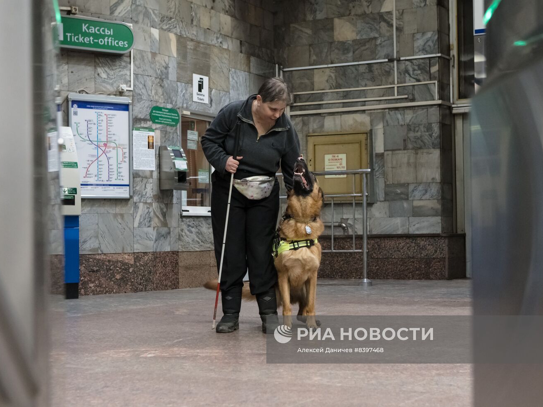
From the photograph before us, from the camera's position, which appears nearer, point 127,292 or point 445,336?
point 445,336

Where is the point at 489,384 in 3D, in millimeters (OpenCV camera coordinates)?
(212, 176, 678)

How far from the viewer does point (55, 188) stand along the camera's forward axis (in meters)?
0.70

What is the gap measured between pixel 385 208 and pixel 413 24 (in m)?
2.85

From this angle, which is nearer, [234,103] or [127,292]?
[234,103]

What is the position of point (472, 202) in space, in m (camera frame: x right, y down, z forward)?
(0.20, 0.00, 0.71)

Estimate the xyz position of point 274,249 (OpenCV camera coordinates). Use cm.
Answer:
(2, 30, 452)

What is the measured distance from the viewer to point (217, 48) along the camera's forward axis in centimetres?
1015

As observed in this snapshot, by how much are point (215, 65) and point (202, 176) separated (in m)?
1.63

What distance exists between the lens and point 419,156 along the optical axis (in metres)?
10.4

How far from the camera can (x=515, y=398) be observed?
639 millimetres

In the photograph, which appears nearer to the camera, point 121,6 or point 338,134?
point 121,6

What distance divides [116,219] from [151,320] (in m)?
3.24

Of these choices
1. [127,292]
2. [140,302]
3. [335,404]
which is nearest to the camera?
[335,404]

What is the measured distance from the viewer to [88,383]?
299 centimetres

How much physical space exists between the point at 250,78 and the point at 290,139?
250 inches

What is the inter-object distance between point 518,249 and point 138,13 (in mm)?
8778

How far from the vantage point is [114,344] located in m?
4.19

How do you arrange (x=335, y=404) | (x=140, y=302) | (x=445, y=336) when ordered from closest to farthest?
(x=335, y=404) → (x=445, y=336) → (x=140, y=302)

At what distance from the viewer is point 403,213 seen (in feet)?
34.6

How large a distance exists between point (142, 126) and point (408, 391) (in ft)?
21.8

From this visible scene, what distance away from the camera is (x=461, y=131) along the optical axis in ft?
35.4

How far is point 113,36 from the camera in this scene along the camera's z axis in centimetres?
847
